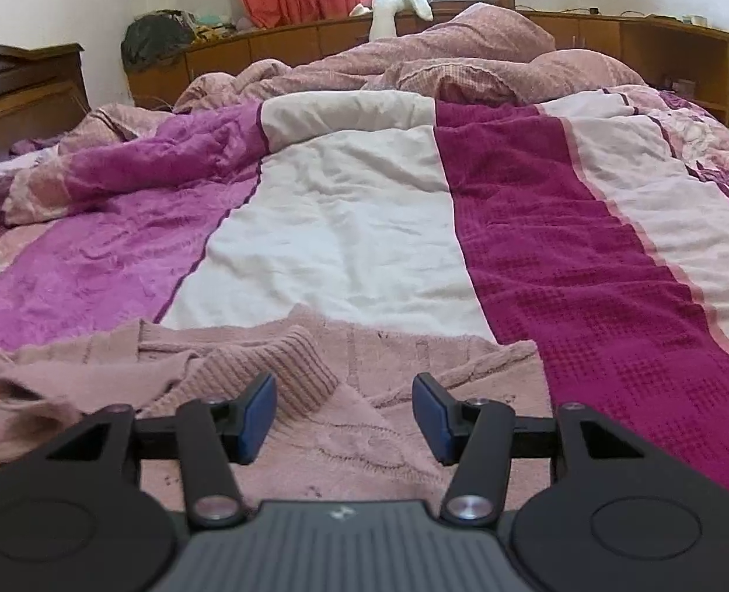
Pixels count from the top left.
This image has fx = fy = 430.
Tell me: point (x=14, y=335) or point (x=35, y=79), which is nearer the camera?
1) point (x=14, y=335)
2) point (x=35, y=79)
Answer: 1)
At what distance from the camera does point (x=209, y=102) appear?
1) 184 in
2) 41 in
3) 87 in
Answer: 2)
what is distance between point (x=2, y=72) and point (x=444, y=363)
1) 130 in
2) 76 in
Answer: 2)
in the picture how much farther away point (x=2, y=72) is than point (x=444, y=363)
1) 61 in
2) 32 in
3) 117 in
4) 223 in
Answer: 2)
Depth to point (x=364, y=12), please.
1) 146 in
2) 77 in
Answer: 2)
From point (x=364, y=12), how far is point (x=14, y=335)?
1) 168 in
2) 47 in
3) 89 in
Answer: 3)
